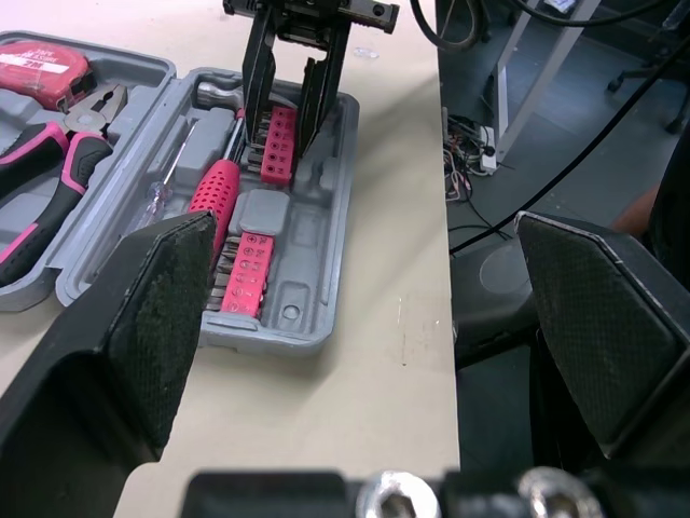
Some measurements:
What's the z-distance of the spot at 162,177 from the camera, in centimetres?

It's roughly 23.3 cm from the lens.

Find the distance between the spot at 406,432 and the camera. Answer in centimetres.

I'd estimate 17.6 cm.

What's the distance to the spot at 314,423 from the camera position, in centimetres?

Estimated at 17.2 cm.

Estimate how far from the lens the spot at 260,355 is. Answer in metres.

About 0.186 m from the camera.

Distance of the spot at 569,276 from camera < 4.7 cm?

no

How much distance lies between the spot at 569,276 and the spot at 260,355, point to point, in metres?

That's roughly 0.139 m.

